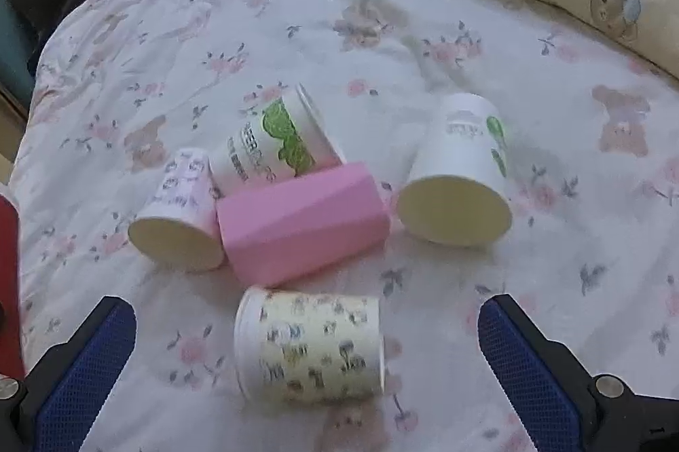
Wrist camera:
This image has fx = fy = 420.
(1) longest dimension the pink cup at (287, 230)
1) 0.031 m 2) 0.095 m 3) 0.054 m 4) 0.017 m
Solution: 2
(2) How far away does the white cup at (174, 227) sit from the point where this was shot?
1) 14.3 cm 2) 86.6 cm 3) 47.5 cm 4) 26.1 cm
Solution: 4
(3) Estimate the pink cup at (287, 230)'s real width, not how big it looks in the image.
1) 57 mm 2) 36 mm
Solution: 1
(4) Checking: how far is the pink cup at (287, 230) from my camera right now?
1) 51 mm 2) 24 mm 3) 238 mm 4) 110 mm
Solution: 3
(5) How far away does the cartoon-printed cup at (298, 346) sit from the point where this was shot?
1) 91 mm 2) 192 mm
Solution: 2
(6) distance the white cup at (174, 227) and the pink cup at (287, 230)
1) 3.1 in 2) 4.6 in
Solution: 1
